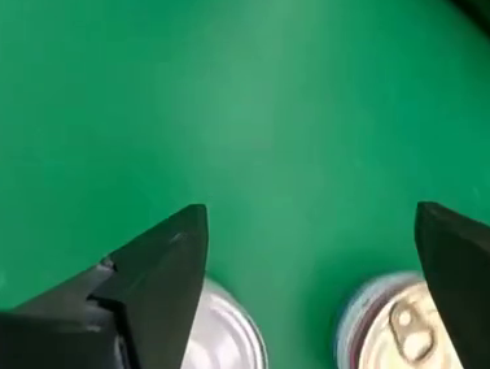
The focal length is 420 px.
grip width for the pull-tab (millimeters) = 19
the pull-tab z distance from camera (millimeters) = 202
